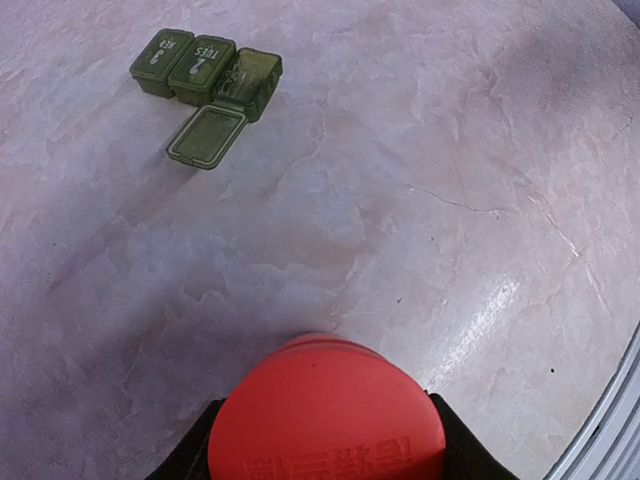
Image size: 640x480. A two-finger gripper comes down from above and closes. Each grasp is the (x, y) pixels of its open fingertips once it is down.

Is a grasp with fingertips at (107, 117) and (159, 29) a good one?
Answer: No

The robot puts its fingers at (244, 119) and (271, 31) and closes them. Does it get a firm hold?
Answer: No

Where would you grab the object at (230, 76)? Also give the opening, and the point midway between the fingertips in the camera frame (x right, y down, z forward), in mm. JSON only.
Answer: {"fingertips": [[164, 119], [294, 63]], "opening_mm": 86, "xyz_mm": [-54, -90, 193]}

